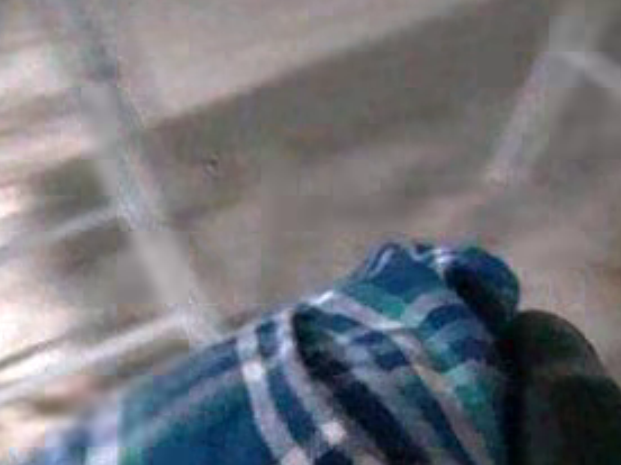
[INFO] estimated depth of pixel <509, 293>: 9.5 cm.
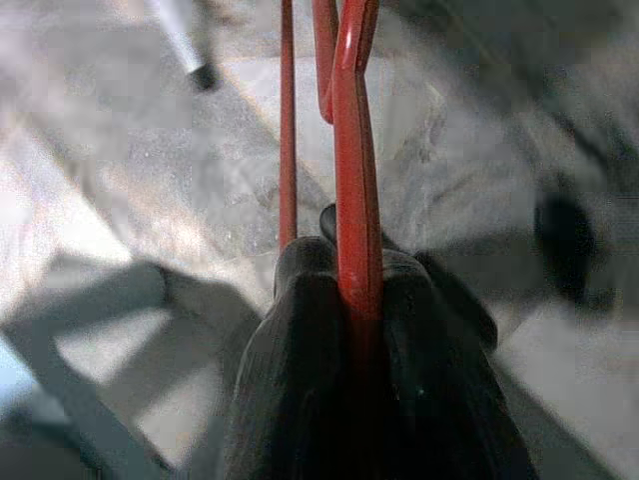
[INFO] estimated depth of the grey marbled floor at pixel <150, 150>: 64.8 cm.
